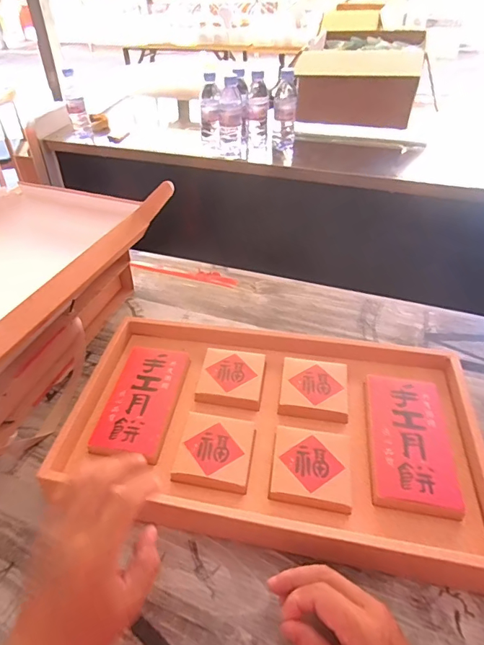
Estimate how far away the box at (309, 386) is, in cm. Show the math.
Edge pixels: (279, 397), (348, 397)
True size ≈ 9.1 cm
Size in pixels = 348 − 279 = 69 px
Focal length ≈ 430 px
Distance = focal length × true size / size in pixels = 430 × 9.1 / 69 = 56.7 cm
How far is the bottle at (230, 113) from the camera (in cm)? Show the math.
Edge pixels: (230, 76), (232, 159)
True size ≈ 20.6 cm
Size in pixels = √((232 − 230)² + (159 − 76)²) = 83 px
Distance = focal length × true size / size in pixels = 430 × 20.6 / 83 = 106.7 cm
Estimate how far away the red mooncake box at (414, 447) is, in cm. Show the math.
Edge pixels: (411, 379), (420, 513)
True size ≈ 15.6 cm
Size in pixels = √((420 − 411)² + (513 − 379)²) = 134 px
Distance = focal length × true size / size in pixels = 430 × 15.6 / 134 = 50.1 cm
